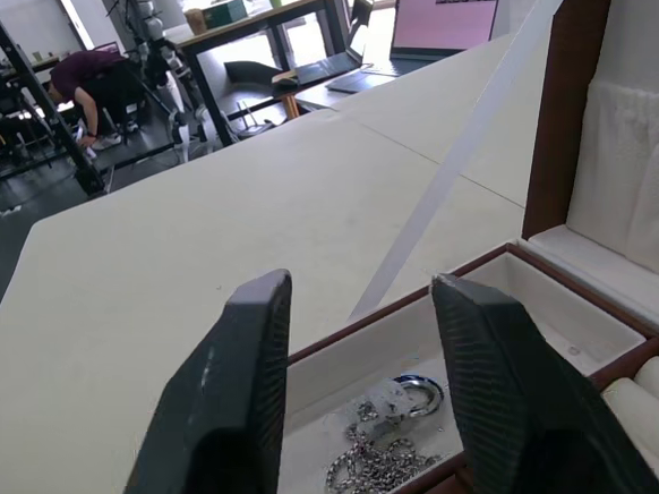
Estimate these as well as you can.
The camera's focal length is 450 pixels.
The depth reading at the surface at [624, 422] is 0.12 meters.
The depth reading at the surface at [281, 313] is 0.08 meters.
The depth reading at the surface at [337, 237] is 0.33 meters.
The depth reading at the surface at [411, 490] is 0.11 meters.
